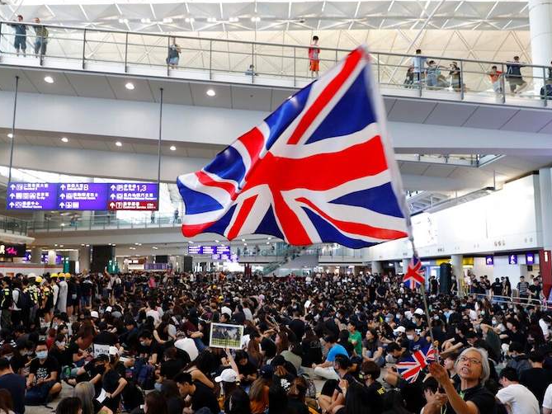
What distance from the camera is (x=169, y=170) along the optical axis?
64.1 ft

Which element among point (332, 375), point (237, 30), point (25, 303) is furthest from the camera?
point (237, 30)

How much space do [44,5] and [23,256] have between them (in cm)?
1577

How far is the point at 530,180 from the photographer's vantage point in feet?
69.8

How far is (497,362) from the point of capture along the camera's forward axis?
1045cm

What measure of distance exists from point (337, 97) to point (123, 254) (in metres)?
62.6

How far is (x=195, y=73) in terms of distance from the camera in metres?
13.9

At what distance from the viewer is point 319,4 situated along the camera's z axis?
25.3 meters

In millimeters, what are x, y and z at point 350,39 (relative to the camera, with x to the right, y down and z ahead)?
(5210, -11745, 32979)

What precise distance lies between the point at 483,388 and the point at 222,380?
325cm

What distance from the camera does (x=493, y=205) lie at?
24959mm

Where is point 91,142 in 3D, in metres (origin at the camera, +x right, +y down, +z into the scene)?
(-7.24, -2.53, 18.09)

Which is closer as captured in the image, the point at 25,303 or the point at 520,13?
the point at 25,303

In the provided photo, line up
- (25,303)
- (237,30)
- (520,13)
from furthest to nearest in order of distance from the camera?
(237,30) → (520,13) → (25,303)

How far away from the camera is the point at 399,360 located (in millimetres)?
9253

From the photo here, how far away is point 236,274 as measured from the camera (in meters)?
53.4

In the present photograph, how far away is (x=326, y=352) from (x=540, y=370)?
5.05 meters

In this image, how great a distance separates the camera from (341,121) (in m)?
4.15

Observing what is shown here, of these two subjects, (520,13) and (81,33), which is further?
(520,13)

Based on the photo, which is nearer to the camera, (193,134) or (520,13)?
(193,134)

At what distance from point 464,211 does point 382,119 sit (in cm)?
2763

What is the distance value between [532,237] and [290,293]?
11688mm

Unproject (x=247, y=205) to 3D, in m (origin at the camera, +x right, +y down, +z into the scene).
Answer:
(-0.32, -0.01, 5.13)
